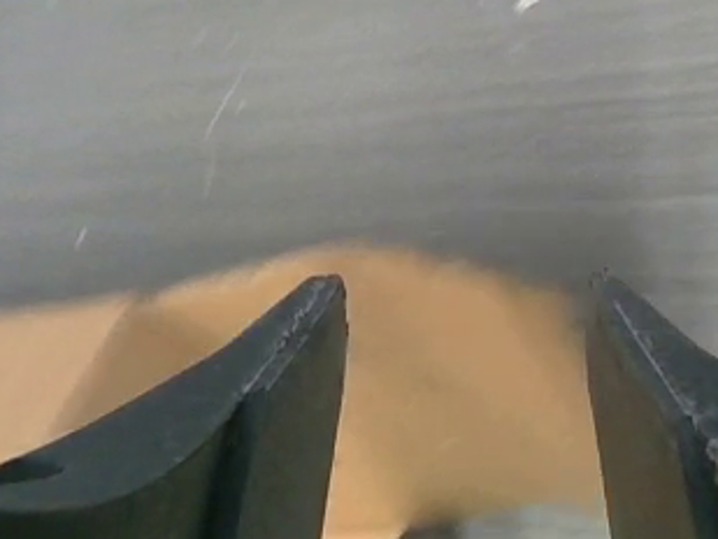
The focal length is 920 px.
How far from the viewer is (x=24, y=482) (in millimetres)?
74

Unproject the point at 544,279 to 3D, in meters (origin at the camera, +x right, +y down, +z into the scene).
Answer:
(0.078, 0.004, 0.379)

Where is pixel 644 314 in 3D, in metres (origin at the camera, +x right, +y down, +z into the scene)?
(0.038, 0.006, 0.119)

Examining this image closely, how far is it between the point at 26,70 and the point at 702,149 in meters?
0.376

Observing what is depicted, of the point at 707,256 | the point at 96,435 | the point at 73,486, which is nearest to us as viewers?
the point at 73,486

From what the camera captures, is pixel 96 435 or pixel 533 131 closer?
pixel 96 435

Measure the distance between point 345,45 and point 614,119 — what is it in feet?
0.458

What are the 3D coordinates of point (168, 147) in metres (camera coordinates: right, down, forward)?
(-0.096, -0.063, 0.479)

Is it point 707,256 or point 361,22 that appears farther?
point 361,22

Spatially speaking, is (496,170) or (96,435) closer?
(96,435)

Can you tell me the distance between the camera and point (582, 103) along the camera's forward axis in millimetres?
381

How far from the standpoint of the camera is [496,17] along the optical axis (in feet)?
1.326

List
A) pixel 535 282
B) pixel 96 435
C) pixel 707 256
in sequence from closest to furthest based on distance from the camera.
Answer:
pixel 96 435, pixel 707 256, pixel 535 282

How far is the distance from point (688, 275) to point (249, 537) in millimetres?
296

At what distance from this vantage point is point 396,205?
415 millimetres

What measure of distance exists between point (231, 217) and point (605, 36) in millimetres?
198

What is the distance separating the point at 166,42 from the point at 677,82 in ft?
0.881

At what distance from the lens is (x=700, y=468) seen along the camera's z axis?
0.075 meters

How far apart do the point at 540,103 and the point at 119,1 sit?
252 millimetres

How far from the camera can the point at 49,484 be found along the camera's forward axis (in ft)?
0.233

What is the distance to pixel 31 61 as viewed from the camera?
0.531 meters

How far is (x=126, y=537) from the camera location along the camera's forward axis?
6.3cm

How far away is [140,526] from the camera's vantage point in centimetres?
6.6
